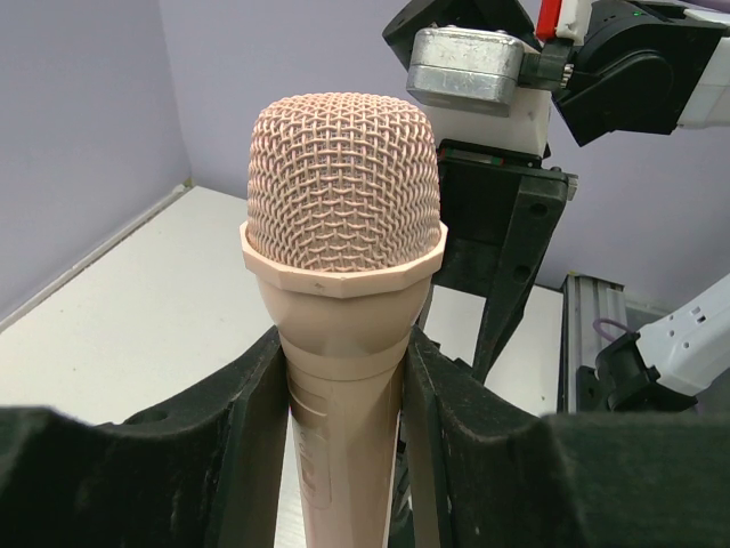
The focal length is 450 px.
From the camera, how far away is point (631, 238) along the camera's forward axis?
69.0 cm

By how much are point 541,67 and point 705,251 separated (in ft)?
2.193

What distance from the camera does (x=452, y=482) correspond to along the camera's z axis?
6.4cm

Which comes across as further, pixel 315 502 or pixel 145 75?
pixel 145 75

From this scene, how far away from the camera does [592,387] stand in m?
0.585

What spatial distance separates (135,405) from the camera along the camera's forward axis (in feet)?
1.656

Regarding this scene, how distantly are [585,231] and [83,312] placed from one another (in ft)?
2.484

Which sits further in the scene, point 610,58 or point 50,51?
point 50,51

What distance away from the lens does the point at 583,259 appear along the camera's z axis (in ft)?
2.431

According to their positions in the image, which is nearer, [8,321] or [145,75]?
[8,321]

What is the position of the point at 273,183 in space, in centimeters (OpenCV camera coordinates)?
(-2.0, -2.0, 9.2)

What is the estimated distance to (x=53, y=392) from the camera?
0.520m

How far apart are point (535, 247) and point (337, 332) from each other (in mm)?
142

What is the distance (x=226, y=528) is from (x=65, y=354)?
1.984ft

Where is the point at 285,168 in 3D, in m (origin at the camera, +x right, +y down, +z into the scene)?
(-0.017, -0.022, 0.090)

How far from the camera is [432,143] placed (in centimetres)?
10.1

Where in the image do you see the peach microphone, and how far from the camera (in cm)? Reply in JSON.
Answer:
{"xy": [342, 228], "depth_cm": 9.2}

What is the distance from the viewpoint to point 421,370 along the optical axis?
102 millimetres
